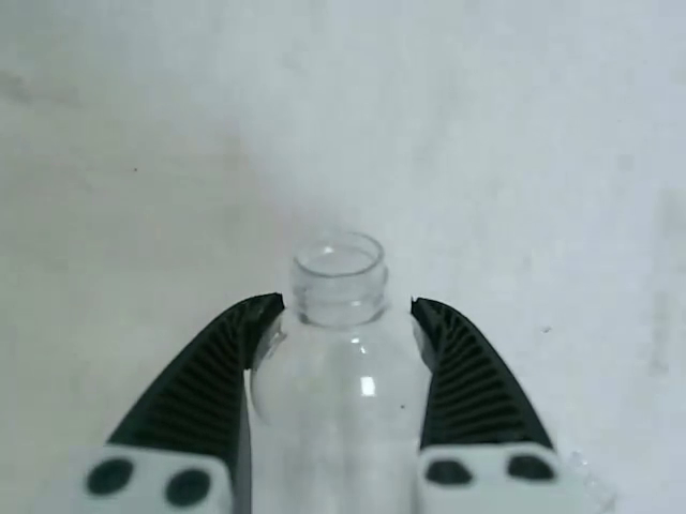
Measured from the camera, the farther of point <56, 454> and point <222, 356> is point <56, 454>.
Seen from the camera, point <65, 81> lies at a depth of 15 centimeters.
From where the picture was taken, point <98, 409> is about 17 centimeters away.
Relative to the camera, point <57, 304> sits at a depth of 16 centimeters.
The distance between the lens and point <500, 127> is 16 centimeters.
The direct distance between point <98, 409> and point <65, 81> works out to 11 centimeters.
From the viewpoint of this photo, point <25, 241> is 16 centimeters away.
